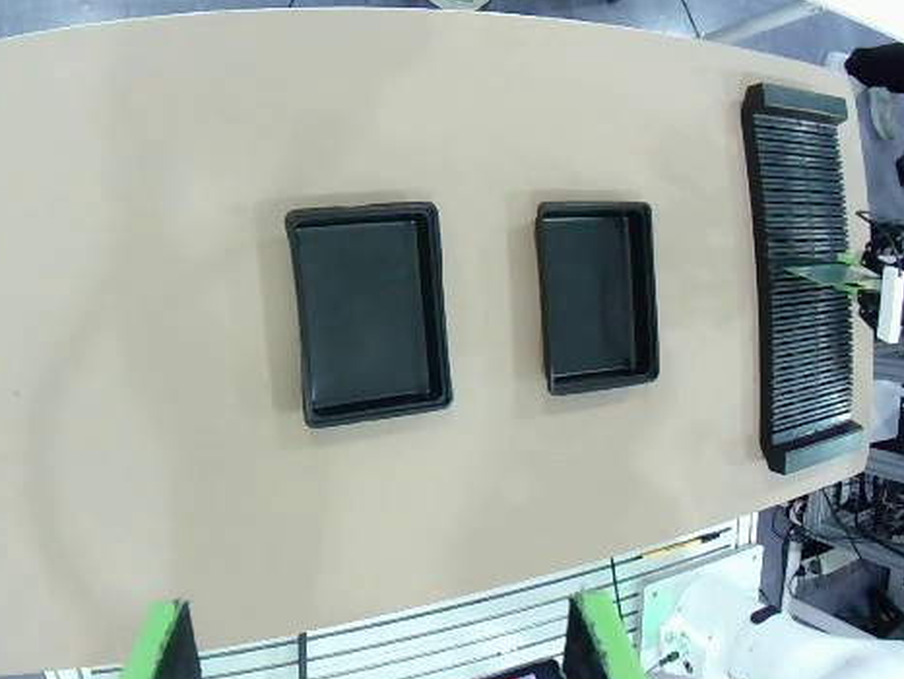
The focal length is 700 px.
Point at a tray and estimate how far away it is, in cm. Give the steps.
Location: (365, 260)
Endpoints: (360, 207), (380, 418)
Apparent span = √((380 − 360)² + (418 − 207)²) = 212 px
True span ≈ 18.9 cm
Depth = focal length × true span / apparent span = 700 × 18.9 / 212 = 62.4 cm
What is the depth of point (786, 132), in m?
0.727
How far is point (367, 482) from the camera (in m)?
0.665
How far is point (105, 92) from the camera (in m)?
0.542
